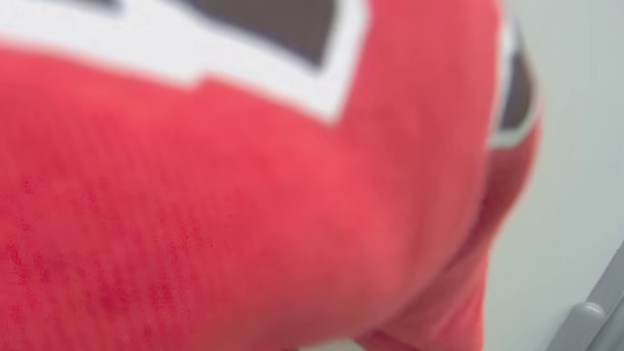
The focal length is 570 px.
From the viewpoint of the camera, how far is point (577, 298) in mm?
802

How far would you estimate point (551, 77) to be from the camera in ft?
2.413

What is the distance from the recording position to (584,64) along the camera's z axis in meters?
0.723

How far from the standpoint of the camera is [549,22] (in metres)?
0.719

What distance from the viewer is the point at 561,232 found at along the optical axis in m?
0.785

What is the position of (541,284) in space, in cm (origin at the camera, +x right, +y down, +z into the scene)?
(29.6, 14.7, 81.1)

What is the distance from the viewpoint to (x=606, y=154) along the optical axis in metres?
0.745

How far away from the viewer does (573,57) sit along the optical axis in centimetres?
72.4

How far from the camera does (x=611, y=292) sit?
78.9cm

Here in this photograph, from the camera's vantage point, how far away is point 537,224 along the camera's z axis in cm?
78.9
